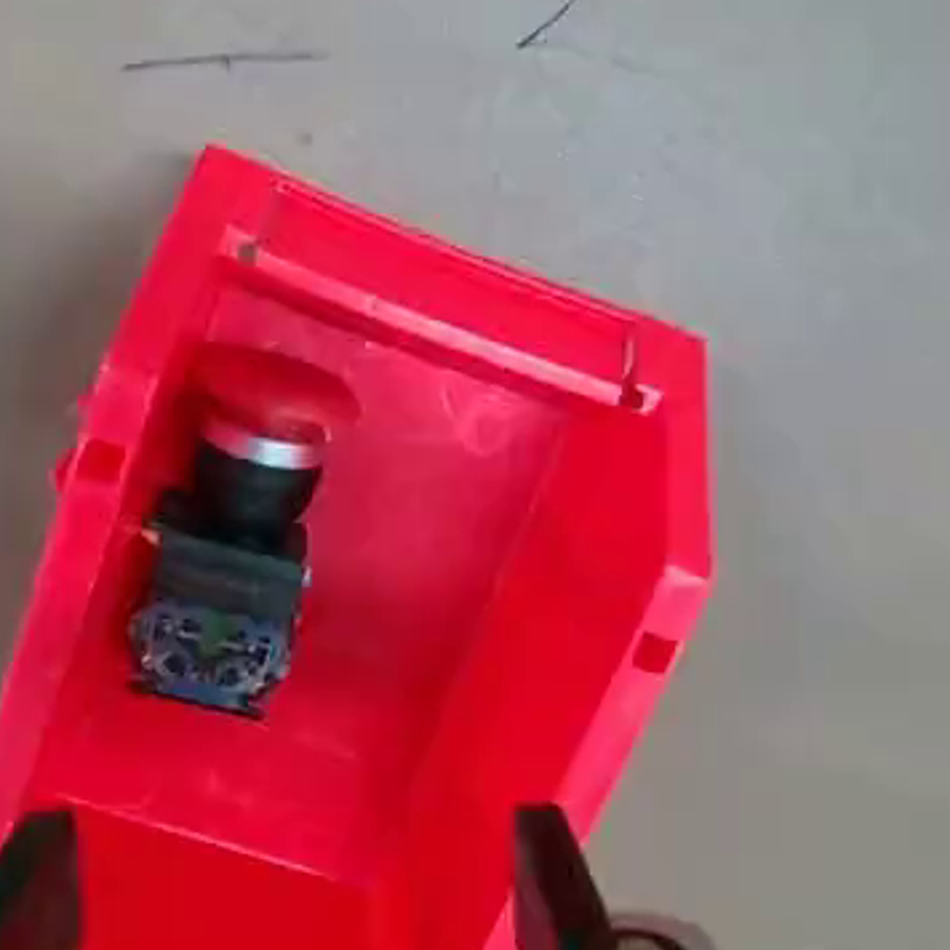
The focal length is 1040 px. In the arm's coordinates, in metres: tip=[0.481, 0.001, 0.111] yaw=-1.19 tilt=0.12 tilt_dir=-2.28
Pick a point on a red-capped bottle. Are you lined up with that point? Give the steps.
Red-capped bottle: pixel (236, 545)
Where the gripper would land: (301, 656)
Gap right in the picture ~ -0.013 m
Gap up in the picture ~ 0.025 m
Picture right, in the arm's axes = (cos(yaw), sin(yaw)) = (cos(-1.19), sin(-1.19)) = (0.372, -0.928)
Picture up, in the arm's axes = (-sin(yaw), cos(yaw)) = (0.928, 0.372)
Move = gap right * picture right + gap up * picture up = -0.013 * (0.372, -0.928) + 0.025 * (0.928, 0.372) = (0.018, 0.021) m
New position = tip + move = (0.481, 0.001) + (0.018, 0.021) = (0.499, 0.022) m
Length of the move = sqrt(0.018**2 + 0.021**2) = 0.028 m
Lined up (within 0.02 m)? 0.028 >= 0.02, so no
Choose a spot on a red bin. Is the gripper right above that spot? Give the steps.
Red bin: pixel (382, 740)
Where the gripper would land: (301, 656)
Gap right in the picture ~ 0.019 m
Gap up in the picture ~ -0.035 m
Picture right, in the arm's axes = (cos(yaw), sin(yaw)) = (cos(-1.19), sin(-1.19)) = (0.372, -0.928)
Picture up, in the arm's axes = (-sin(yaw), cos(yaw)) = (0.928, 0.372)
Move = gap right * picture right + gap up * picture up = 0.019 * (0.372, -0.928) + (-0.035) * (0.928, 0.372) = (-0.025, -0.031) m
New position = tip + move = (0.481, 0.001) + (-0.025, -0.031) = (0.456, -0.030) m
Length of the move = sqrt((-0.025)**2 + (-0.031)**2) = 0.040 m
Lined up (within 0.02 m)? 0.040 >= 0.02, so no
